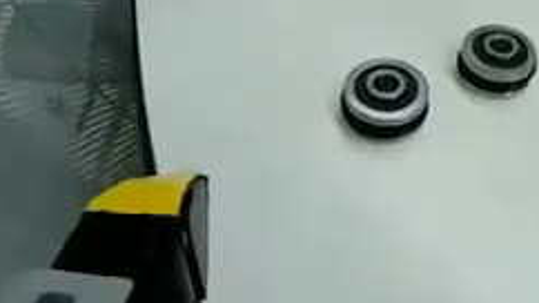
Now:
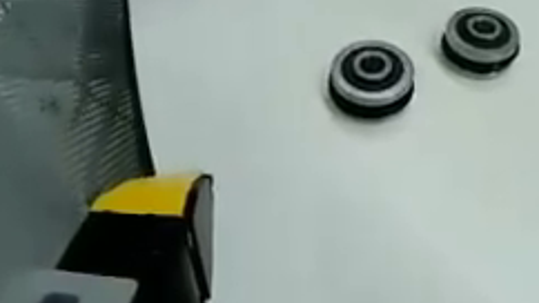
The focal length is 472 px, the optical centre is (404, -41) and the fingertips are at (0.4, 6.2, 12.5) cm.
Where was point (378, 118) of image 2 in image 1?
[391, 138]
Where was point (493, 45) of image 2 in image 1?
[510, 64]
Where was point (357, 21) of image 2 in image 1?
[368, 36]
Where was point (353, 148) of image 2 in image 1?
[364, 166]
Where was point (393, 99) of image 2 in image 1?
[406, 119]
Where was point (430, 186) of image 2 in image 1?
[443, 207]
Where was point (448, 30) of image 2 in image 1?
[464, 48]
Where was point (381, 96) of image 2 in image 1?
[395, 116]
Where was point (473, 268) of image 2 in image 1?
[484, 289]
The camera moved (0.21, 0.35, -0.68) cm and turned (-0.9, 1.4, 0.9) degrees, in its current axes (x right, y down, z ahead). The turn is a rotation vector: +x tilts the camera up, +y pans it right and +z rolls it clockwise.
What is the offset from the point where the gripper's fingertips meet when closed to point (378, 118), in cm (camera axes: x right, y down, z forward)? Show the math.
Same point in image 1: (391, 138)
Lens distortion: too large to triangulate
Estimated depth ≈ 22.4 cm
Right of the camera ≈ -1.3 cm
Down from the camera ≈ 7.9 cm
Offset = (right, down, depth) - fingertips = (-1.3, 7.9, 22.4) - (0.4, 6.2, 12.5) = (-1.7, 1.7, 9.9) cm
If I closed now, would that point be between the fingertips? no
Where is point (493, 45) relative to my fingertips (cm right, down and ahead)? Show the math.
Same point in image 1: (510, 64)
Lens distortion: small
With the camera's turn undone = (510, 64) rotated by (0.9, -1.4, -0.9) degrees = (499, 54)
Parallax in y = 54 - 45 = 9 px, too small to triangulate
Estimated depth ≈ 24.8 cm
Right of the camera ≈ 4.8 cm
Down from the camera ≈ 4.7 cm
Offset = (right, down, depth) - fingertips = (4.8, 4.7, 24.8) - (0.4, 6.2, 12.5) = (4.4, -1.5, 12.3) cm
If I closed now, would that point be between the fingertips? no
